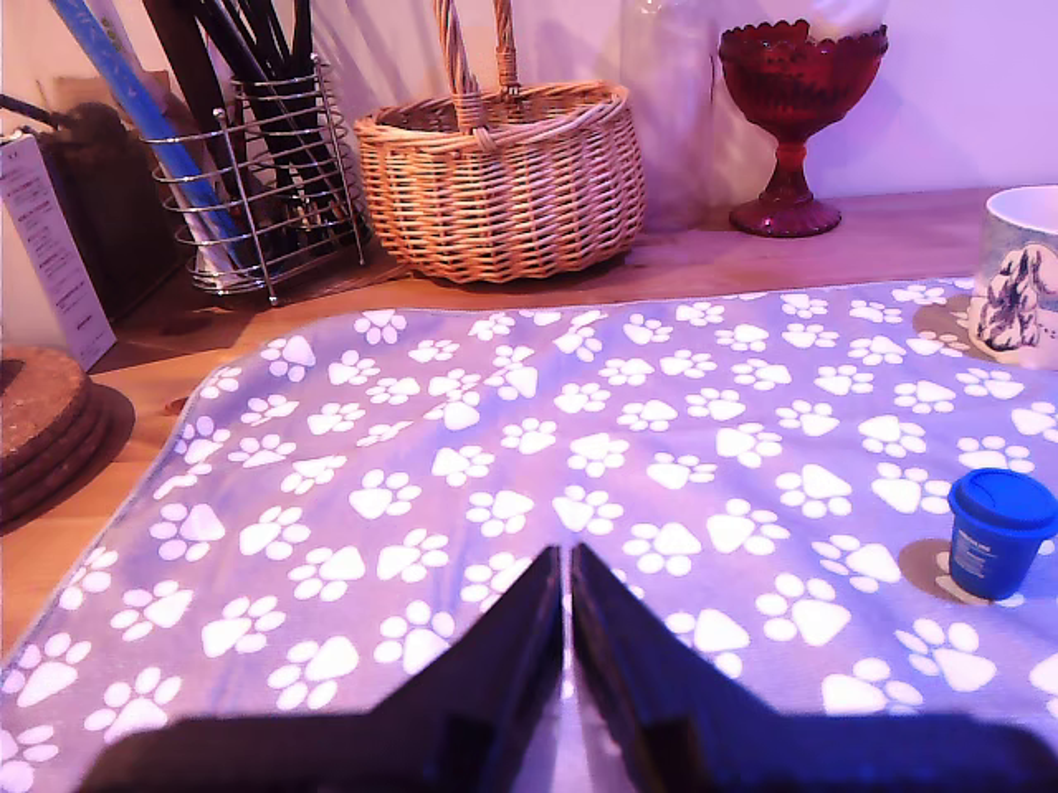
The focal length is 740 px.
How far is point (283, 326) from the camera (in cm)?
54.8
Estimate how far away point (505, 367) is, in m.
0.46
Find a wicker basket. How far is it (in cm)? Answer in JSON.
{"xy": [505, 174], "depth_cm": 51.5}
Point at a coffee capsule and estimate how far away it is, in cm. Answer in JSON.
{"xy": [996, 529], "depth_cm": 26.5}
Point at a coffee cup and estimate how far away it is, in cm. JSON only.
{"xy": [1025, 275], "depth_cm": 39.7}
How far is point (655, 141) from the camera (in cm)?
65.6
